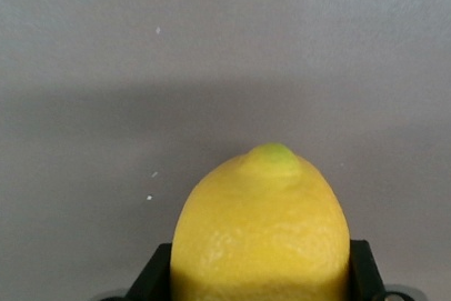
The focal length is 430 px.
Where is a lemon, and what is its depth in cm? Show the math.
Location: (262, 240)
Edges: (171, 256), (348, 256)
Apparent span = 348 − 171 = 177 px
Real span ≈ 5.5 cm
Distance from the camera = focal length × real span / apparent span = 430 × 5.5 / 177 = 13.4 cm
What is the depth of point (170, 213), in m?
0.25
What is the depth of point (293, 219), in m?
0.13
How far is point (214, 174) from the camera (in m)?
0.14
